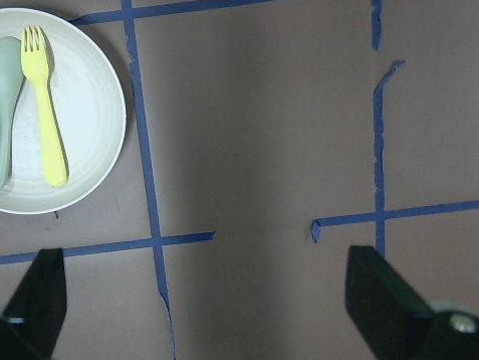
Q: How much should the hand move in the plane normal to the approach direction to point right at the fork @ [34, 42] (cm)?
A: left 14.8 cm, up 7.4 cm
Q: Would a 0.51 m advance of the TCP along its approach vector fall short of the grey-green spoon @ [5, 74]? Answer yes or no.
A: no
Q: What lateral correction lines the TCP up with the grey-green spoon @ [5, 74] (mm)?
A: left 178 mm
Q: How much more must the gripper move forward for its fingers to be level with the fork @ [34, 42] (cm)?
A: 30.5 cm
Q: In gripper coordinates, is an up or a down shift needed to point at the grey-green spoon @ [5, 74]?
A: up
